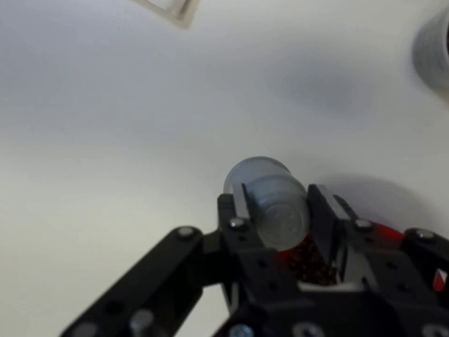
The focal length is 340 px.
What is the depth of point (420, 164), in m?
0.333
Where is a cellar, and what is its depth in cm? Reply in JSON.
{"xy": [272, 192], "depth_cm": 16.1}
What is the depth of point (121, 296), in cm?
9.0
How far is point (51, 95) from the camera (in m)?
0.392
